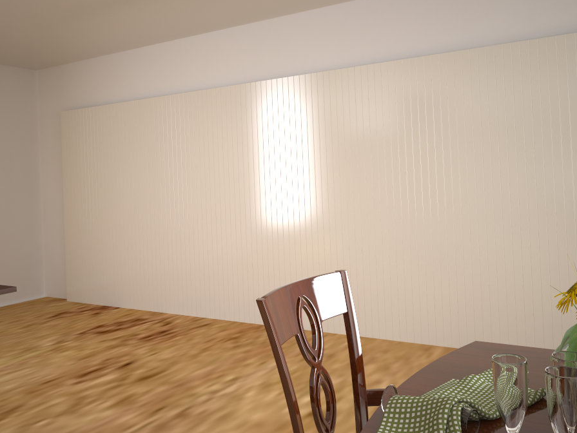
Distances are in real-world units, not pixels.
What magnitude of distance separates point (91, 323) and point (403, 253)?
2.70 m

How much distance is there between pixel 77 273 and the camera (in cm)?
578

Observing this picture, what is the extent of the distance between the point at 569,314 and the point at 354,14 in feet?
8.05

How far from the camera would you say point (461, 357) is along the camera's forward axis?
4.07 feet

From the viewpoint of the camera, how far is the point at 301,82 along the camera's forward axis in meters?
4.29

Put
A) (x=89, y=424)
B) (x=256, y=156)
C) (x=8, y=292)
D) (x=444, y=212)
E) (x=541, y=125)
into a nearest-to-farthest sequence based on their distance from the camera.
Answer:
1. (x=8, y=292)
2. (x=89, y=424)
3. (x=541, y=125)
4. (x=444, y=212)
5. (x=256, y=156)

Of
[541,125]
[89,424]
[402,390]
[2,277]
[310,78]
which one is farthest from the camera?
[2,277]

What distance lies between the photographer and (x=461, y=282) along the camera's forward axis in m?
3.79

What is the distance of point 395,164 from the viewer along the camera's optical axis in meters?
3.96

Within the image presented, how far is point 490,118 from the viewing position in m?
3.61

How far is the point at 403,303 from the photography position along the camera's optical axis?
13.2ft

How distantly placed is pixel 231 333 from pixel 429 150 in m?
2.01

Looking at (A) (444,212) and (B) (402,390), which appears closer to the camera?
(B) (402,390)

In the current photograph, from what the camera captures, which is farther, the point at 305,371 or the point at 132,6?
the point at 132,6

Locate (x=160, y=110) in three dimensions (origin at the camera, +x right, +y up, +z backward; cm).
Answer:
(-115, 95, -505)

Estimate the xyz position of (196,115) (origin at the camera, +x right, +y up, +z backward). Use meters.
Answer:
(-0.79, 0.87, -4.84)

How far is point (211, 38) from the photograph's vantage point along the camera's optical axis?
4.79 meters

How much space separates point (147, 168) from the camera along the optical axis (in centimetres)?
518

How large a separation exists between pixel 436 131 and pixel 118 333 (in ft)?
9.37

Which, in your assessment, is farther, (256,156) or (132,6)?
(256,156)

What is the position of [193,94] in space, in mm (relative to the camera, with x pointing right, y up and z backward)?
(-819, 1055, -4842)

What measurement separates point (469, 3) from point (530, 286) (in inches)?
73.0

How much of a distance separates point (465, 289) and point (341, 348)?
35.9 inches
